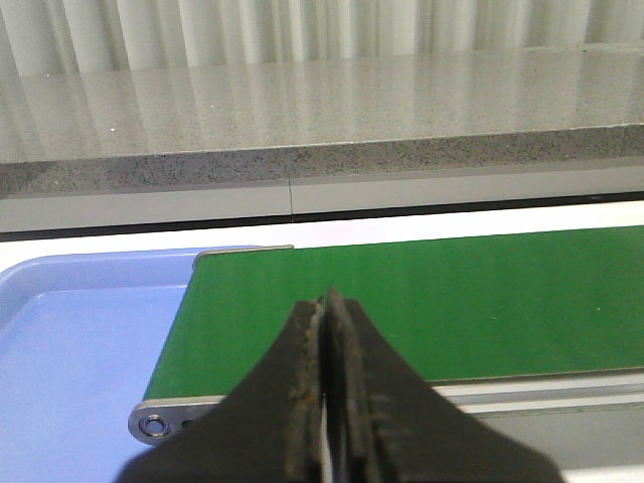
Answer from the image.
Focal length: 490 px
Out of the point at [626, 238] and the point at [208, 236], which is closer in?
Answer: point at [626, 238]
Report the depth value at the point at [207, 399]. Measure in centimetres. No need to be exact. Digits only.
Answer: 26
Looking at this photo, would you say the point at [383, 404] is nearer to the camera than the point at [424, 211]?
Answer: Yes.
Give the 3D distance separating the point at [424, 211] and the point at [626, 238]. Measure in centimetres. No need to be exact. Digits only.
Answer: 25
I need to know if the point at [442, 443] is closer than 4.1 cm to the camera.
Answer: No.
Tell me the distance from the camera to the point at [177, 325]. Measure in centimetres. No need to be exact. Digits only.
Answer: 32
